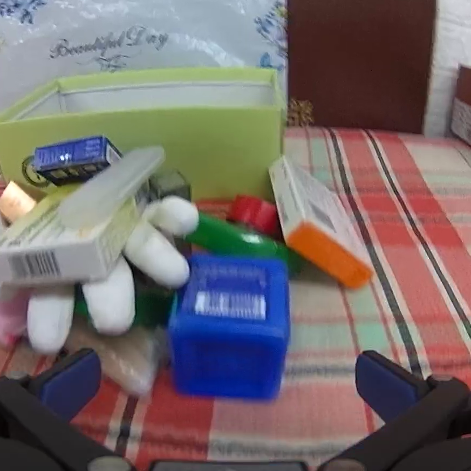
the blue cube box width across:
52 mm
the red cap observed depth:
281 mm
